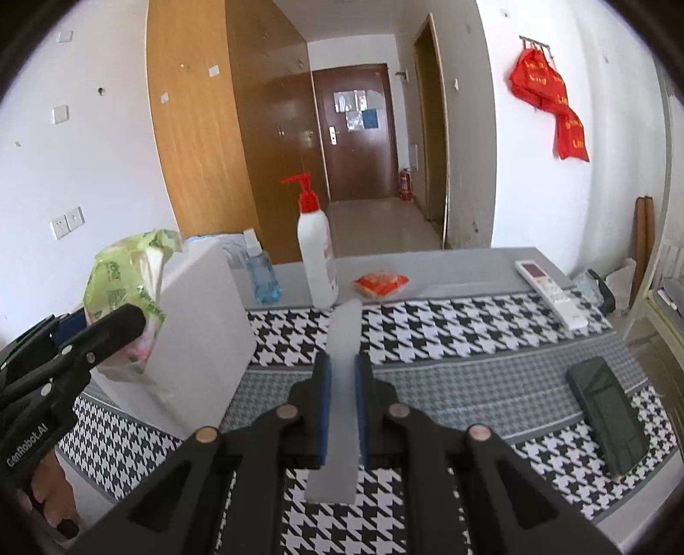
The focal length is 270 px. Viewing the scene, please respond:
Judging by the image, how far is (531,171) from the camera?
101.1cm

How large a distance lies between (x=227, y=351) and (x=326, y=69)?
12.765 ft

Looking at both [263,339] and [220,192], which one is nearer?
[263,339]

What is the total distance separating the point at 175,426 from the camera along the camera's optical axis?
183mm

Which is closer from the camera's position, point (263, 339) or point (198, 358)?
point (198, 358)

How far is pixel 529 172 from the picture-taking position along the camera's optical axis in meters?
1.016

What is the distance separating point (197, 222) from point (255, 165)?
1.622 feet

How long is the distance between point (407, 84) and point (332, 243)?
2238mm

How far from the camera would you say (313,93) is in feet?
9.782

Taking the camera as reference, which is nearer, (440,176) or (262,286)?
(262,286)

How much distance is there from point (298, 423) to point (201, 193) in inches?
62.81

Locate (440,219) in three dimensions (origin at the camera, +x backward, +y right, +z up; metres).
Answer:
(-2.645, 1.039, 0.620)

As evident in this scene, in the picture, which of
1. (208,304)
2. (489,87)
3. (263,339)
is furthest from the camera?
(489,87)

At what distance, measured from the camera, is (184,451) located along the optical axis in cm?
5.2

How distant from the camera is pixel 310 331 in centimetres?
36.1

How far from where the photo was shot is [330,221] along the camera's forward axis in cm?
309.5

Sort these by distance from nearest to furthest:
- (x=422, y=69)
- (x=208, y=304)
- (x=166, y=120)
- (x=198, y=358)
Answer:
(x=198, y=358) < (x=208, y=304) < (x=166, y=120) < (x=422, y=69)

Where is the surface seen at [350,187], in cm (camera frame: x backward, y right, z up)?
(-370.0, 11.6, 130.1)

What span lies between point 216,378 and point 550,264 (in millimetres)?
613

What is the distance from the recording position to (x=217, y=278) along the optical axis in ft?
0.862

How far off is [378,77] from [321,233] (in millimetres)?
3682

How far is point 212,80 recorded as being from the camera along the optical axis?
98.8cm

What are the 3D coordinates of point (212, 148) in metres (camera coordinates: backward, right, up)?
(-1.199, -0.702, 0.713)
